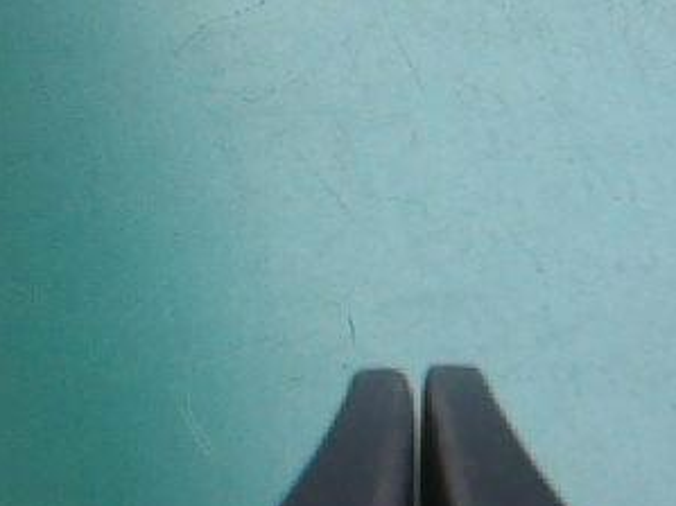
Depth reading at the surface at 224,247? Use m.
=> 0.352
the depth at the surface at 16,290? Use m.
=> 0.347
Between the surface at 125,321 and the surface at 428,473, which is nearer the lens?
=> surface at 428,473
